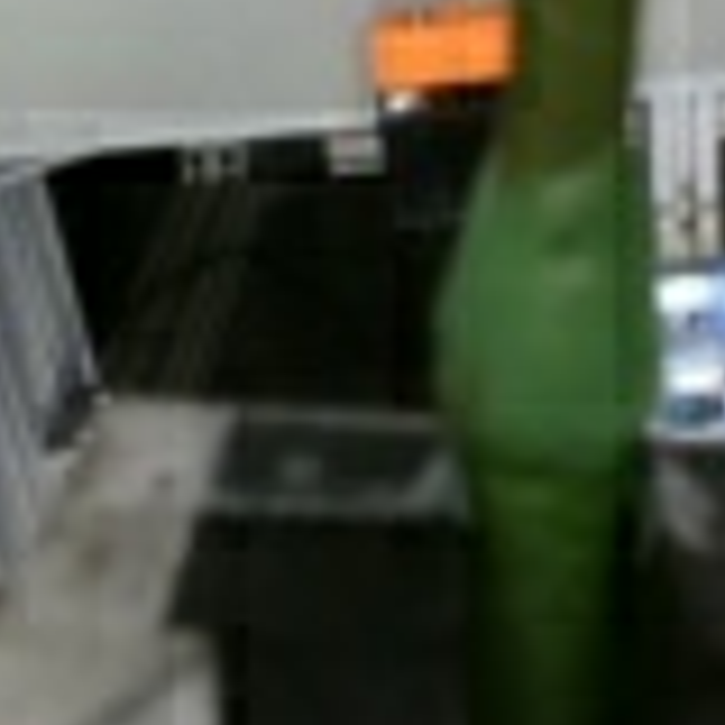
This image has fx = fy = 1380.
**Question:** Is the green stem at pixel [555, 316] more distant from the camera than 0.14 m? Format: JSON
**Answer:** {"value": false}

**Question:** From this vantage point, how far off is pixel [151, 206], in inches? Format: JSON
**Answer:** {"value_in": 43.6}

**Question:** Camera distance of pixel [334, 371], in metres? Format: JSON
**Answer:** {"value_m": 1.259}

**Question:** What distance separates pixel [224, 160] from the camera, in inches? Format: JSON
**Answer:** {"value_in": 45.6}

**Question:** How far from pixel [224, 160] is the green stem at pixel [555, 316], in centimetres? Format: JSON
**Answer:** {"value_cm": 111.6}

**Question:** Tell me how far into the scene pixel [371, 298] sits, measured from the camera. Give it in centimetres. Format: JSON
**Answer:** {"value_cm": 129.4}

